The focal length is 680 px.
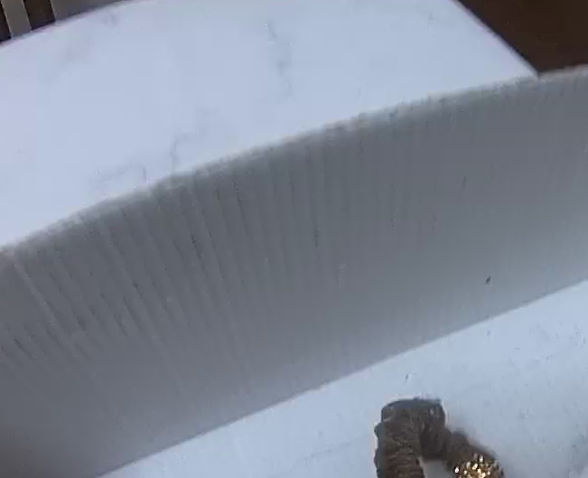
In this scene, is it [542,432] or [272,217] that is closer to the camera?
[272,217]

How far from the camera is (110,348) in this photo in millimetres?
173

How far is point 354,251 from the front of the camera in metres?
0.184

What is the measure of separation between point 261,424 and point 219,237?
8.8 cm

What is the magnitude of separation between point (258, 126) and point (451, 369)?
0.498ft

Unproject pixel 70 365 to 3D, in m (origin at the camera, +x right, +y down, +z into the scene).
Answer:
(-0.060, 0.031, 0.170)

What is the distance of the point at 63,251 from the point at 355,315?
3.77 inches

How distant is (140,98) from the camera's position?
0.339m

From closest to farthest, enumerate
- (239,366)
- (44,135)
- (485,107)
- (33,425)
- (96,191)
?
(485,107)
(33,425)
(239,366)
(96,191)
(44,135)

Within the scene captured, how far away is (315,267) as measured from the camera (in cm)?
18.2

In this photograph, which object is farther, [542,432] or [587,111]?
[542,432]

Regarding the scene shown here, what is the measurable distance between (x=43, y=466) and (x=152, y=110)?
0.190 m

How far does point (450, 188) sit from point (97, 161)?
194 millimetres

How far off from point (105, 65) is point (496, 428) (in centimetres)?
28.1

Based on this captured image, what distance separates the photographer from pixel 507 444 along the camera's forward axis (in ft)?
0.689

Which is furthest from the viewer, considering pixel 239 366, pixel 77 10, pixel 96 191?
pixel 77 10

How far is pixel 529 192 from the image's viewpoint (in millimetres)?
192

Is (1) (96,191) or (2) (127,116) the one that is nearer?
(1) (96,191)

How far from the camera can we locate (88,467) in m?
0.210

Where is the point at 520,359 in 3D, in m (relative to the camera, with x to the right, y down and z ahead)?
(0.080, 0.042, 0.228)

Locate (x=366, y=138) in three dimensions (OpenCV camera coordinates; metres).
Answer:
(0.016, -0.023, 0.156)

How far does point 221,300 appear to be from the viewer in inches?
6.99

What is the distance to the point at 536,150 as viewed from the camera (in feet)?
0.586
